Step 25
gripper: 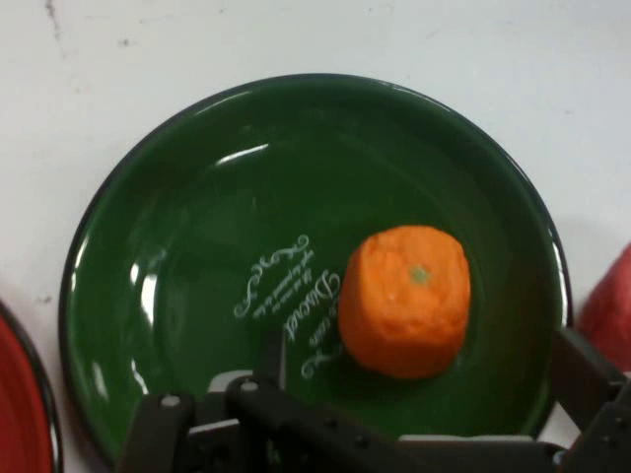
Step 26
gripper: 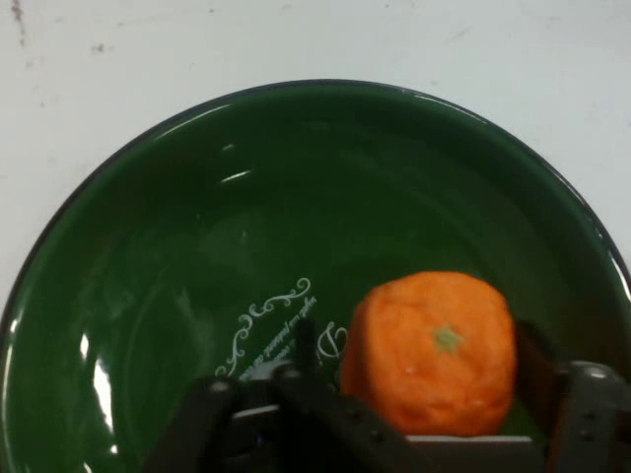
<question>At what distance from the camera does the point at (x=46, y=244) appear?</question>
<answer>~22.1 centimeters</answer>
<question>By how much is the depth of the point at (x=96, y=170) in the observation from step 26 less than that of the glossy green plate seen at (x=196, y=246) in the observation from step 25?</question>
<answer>6.5 centimeters</answer>
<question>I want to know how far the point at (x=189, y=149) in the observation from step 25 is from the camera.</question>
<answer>~29.9 centimeters</answer>
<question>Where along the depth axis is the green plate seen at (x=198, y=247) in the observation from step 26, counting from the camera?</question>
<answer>~24.7 centimeters</answer>
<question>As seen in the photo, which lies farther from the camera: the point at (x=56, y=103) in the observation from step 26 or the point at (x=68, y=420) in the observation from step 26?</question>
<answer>The point at (x=56, y=103) in the observation from step 26</answer>
